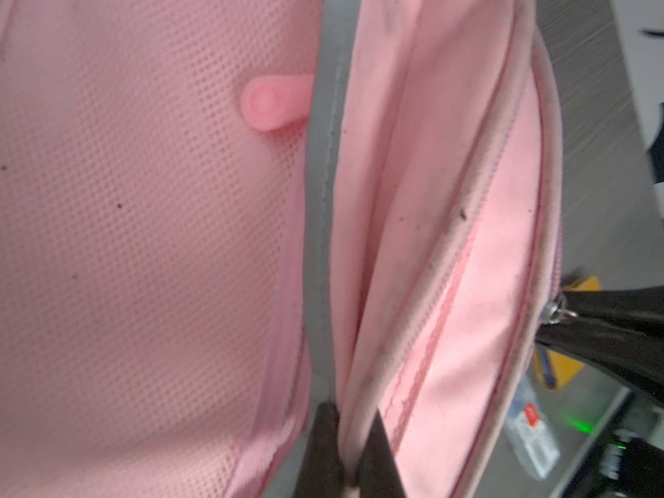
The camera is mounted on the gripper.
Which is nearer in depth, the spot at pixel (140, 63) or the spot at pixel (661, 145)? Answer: The spot at pixel (140, 63).
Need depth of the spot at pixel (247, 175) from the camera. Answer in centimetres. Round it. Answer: 10 centimetres.
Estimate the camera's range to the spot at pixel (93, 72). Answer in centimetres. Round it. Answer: 9 centimetres.
